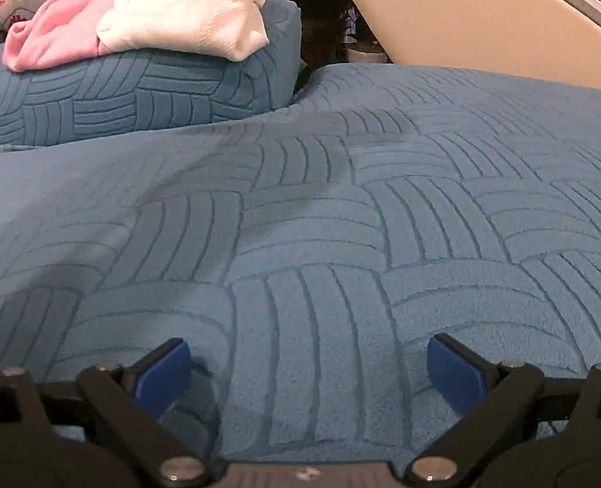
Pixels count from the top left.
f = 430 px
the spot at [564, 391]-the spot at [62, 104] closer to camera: spot at [564, 391]
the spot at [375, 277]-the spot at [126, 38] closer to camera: spot at [375, 277]
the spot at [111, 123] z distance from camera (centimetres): 41.7
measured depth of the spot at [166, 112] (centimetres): 40.9
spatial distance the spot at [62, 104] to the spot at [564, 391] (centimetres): 50.3
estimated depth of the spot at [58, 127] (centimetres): 42.1
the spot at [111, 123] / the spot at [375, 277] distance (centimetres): 36.1
